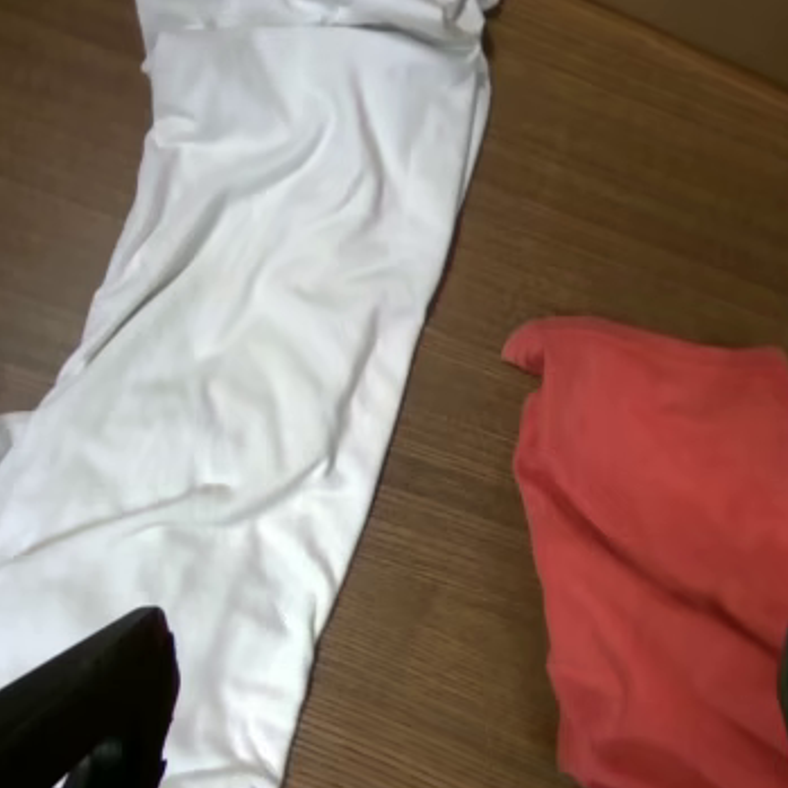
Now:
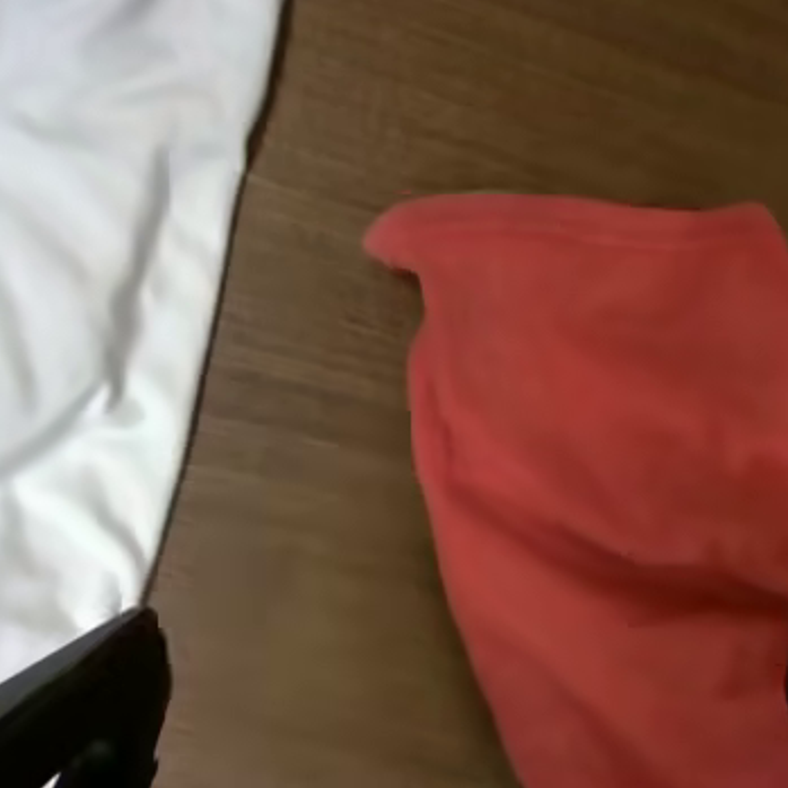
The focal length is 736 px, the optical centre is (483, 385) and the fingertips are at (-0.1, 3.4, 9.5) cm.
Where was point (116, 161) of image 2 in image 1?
[347, 316]
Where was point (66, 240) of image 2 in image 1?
[312, 365]
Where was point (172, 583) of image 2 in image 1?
[354, 604]
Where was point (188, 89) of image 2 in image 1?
[394, 273]
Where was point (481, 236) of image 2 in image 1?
[586, 341]
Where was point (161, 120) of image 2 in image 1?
[377, 292]
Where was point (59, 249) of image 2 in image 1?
[307, 371]
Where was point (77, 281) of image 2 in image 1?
[316, 391]
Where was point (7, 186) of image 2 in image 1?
[280, 329]
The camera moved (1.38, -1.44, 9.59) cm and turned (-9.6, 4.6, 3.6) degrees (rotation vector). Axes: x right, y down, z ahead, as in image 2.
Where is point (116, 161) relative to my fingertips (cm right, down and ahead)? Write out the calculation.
Match in image 1: (347, 316)
Lens distortion: small
Corrected for the turn = (347, 316) rotated by (9.6, -4.6, -3.6) degrees = (271, 197)
Disparity in x = 271 - 116 = 155 px
Pixels from centre = 271 - 483 = -212 px
Depth = (focal length · move right - pixels from centre · move ahead) / disparity = (736 · 1.38 - (-212) · 9.59) / 155 = (1015.68 - (-2033.08)) / 155 = 3048.76 / 155 = 19.7 cm
Right of the camera = (x - centre x) · depth / focal length = (116 - 483) · 19.7 / 736 = -9.8 cm
Down from the camera = (y - centre y) · depth / focal length = (161 - 385) · 19.7 / 736 = -6.0 cm
Offset = (right, down, depth) - fingertips = (-9.8, -6.0, 19.7) - (-0.1, 3.4, 9.5) = (-9.7, -9.4, 10.2) cm
Between the fingers? no
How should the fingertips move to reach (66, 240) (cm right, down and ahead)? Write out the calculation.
Match in image 1: (312, 365)
Lens distortion: small
Corrected for the turn = (312, 365) rotated by (9.6, -4.6, -3.6) degrees = (240, 251)
Disparity in x = 240 - 66 = 174 px
Pixels from centre = 240 - 483 = -243 px
Depth = (focal length · move right - pixels from centre · move ahead) / disparity = (736 · 1.38 - (-243) · 9.59) / 174 = (1015.68 - (-2330.37)) / 174 = 3346.05 / 174 = 19.2 cm
Right of the camera ≈ -11.0 cm
Down from the camera ≈ -3.9 cm
Offset = (right, down, depth) - fingertips = (-11.0, -3.9, 19.2) - (-0.1, 3.4, 9.5) = (-10.9, -7.3, 9.7) cm
Between the fingers? no
